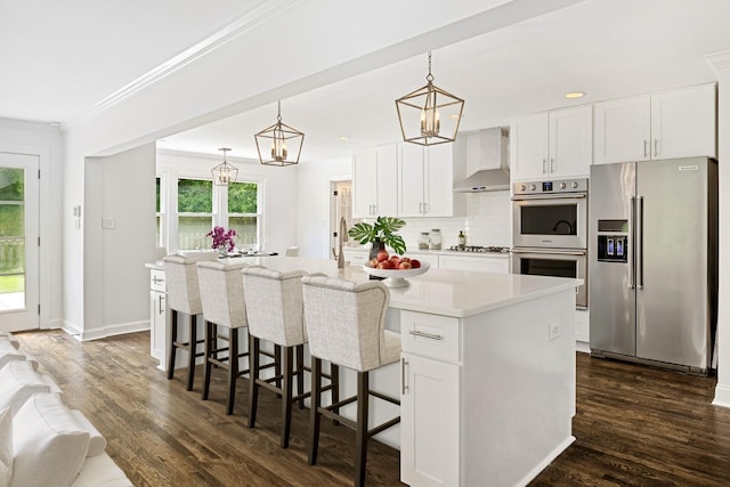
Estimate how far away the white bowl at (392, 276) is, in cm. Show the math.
Opposite edges: (363, 270), (429, 265)
Real size: about 37.8 cm
Apparent size = sqrt((429 - 363)^2 + (270 - 265)^2) = 66 px
Focal length: about 490 px
Depth = focal length * real size / apparent size = 490 * 37.8 / 66 = 280.6 cm
